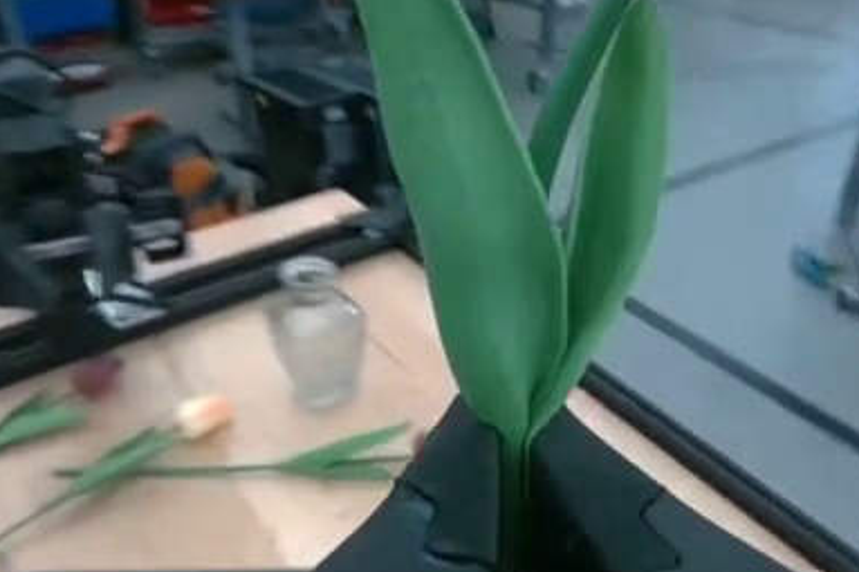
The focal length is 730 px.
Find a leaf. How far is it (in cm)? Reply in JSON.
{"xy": [490, 243], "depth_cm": 9.1}
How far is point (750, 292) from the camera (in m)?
2.351
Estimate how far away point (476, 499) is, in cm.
7.1
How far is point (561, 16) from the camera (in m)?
4.064
